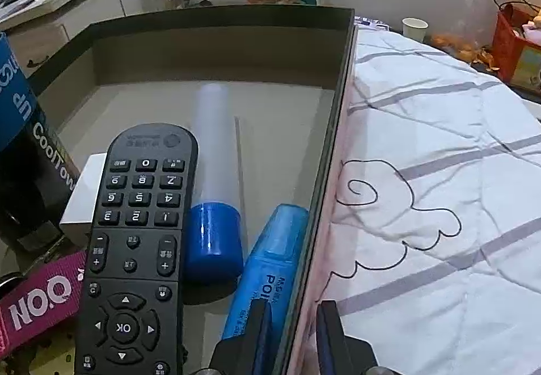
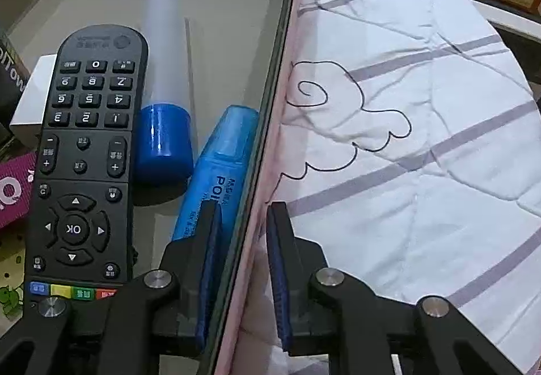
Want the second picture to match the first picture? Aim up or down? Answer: up
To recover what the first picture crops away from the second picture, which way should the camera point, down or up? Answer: down
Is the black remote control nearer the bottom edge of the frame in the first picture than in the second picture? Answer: yes
